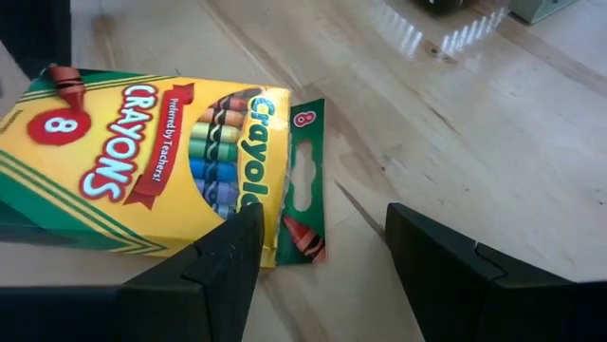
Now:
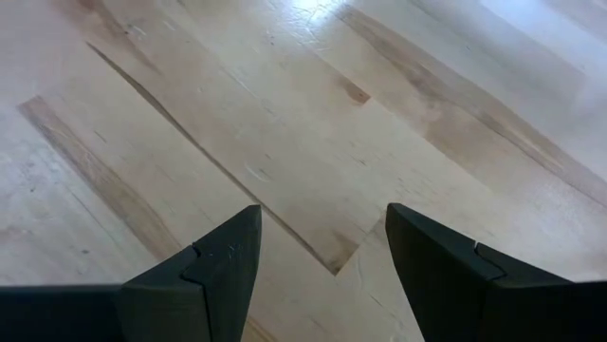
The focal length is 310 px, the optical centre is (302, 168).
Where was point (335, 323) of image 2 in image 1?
out of view
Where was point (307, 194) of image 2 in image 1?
out of view
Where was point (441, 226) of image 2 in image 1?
on the gripper
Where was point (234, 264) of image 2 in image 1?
on the gripper
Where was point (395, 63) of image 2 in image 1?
out of view
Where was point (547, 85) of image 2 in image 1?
out of view
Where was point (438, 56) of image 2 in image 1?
out of view
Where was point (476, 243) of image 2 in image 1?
on the gripper
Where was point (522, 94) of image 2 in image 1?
out of view
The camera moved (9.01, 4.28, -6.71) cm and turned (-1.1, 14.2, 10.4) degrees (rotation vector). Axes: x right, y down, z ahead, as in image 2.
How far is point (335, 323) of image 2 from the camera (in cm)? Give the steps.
Same point in image 1: out of view, so can't triangulate
Estimated depth ≈ 12.3 cm
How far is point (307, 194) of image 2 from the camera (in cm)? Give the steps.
Same point in image 1: out of view, so can't triangulate
Estimated depth ≈ 14.5 cm
